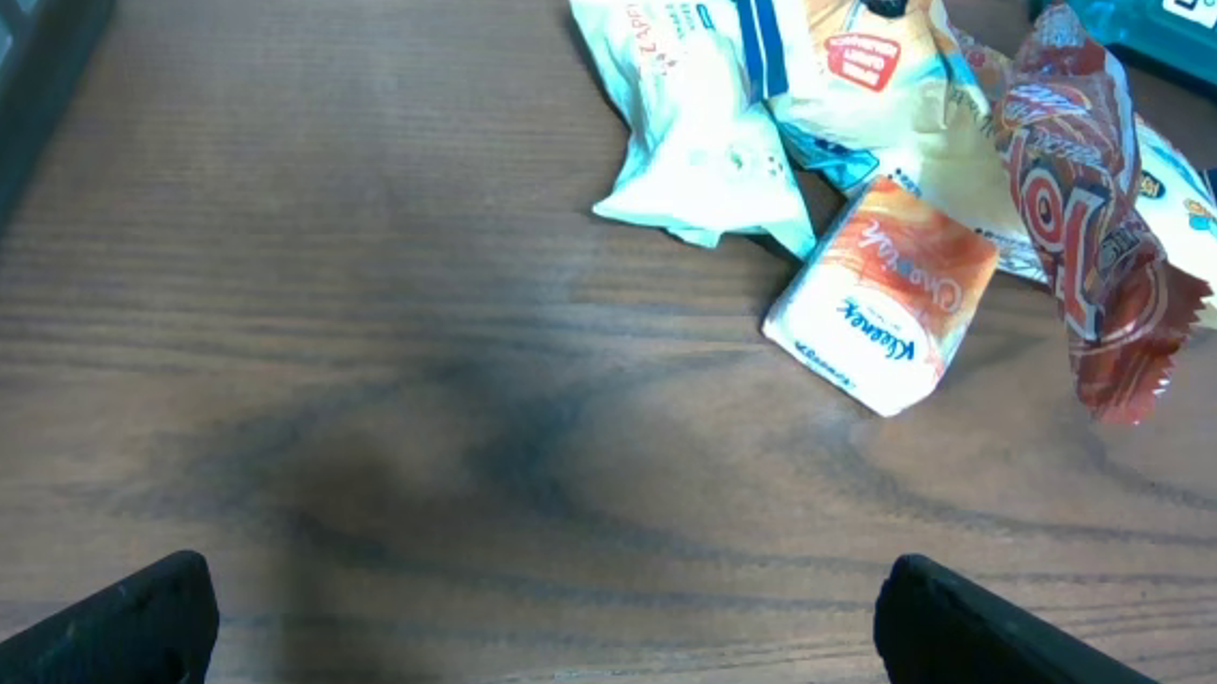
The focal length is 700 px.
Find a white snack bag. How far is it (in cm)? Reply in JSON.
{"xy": [704, 181], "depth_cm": 24.9}
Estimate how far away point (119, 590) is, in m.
0.083
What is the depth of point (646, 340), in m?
0.247
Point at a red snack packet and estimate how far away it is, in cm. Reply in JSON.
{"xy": [1129, 295], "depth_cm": 15.8}
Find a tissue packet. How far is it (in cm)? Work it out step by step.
Location: (871, 312)
Opposite edges: (830, 381), (942, 213)
Size in the image = sqrt((942 - 830)**2 + (381 - 213)**2) = 202 px
True size ~ 7.4 cm
Distance = focal length * true size / size in the image = 700 * 7.4 / 202 = 25.6 cm
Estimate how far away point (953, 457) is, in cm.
24.3
